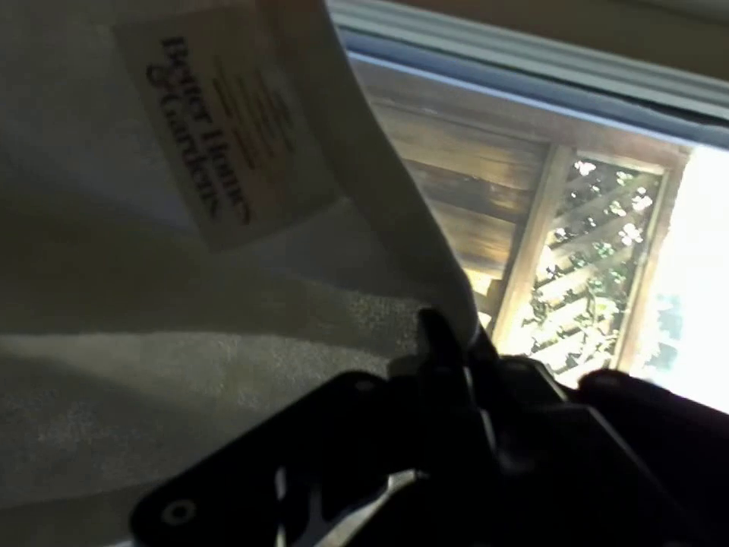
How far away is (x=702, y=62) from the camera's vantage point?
0.32 m

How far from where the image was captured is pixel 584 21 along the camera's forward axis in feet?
1.09

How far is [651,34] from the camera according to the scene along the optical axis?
32.7 centimetres

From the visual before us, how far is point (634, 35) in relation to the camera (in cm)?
32.8

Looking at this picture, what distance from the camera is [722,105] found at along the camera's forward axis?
0.33 metres

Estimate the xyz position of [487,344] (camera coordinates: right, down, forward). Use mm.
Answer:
(32, 19, 146)

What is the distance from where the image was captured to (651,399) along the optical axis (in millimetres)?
117

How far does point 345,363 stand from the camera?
0.17 meters

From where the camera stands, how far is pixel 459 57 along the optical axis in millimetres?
386

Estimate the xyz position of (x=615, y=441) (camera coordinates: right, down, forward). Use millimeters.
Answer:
(42, 29, 95)

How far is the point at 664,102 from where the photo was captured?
34.6cm
